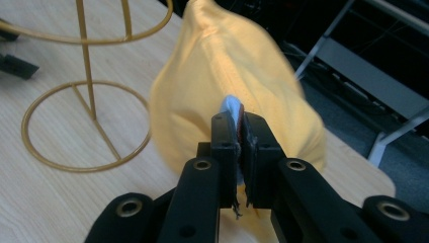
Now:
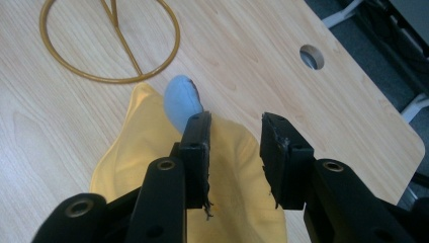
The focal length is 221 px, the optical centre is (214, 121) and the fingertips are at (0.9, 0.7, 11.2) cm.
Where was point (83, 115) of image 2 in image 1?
[61, 209]
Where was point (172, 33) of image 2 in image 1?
[146, 117]
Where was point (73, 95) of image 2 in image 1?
[51, 190]
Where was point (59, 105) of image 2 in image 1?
[36, 203]
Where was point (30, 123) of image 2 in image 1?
[3, 228]
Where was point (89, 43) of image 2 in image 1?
[69, 137]
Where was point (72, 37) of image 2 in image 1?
[52, 135]
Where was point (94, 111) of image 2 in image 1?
[73, 203]
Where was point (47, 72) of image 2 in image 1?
[25, 171]
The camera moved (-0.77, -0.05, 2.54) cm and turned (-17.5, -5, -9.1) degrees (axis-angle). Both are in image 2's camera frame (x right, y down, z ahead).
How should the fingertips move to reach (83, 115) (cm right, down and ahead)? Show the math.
In image 1: (61, 209)
Lens distortion: small
Without the rotation = (61, 209) rotated by (17.5, 5, 9.1) degrees = (89, 114)
Disparity in x = 89 - 83 = 6 px, too small to triangulate
Depth by eye ≈ 23.4 cm
Right of the camera = (x - centre x) × depth / focal length = (83 - 214) × 23.4 / 221 = -13.9 cm
Down from the camera = (y - centre y) × depth / focal length = (115 - 121) × 23.4 / 221 = -0.6 cm
Offset = (right, down, depth) - fingertips = (-13.9, -0.6, 23.4) - (0.9, 0.7, 11.2) = (-14.8, -1.3, 12.2) cm
Would the fingertips close on that exact spot? no
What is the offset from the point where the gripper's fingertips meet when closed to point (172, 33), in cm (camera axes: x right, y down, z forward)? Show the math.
In image 1: (146, 117)
Lens distortion: small
Without the rotation = (146, 117) rotated by (17.5, 5, 9.1) degrees = (170, 38)
Disparity in y = 38 - 33 = 5 px, too small to triangulate
Depth by eye ≈ 30.0 cm
Right of the camera = (x - centre x) × depth / focal length = (172 - 214) × 30.0 / 221 = -5.7 cm
Down from the camera = (y - centre y) × depth / focal length = (33 - 121) × 30.0 / 221 = -11.9 cm
Offset = (right, down, depth) - fingertips = (-5.7, -11.9, 30.0) - (0.9, 0.7, 11.2) = (-6.6, -12.6, 18.8) cm
Would the fingertips close on that exact spot? no
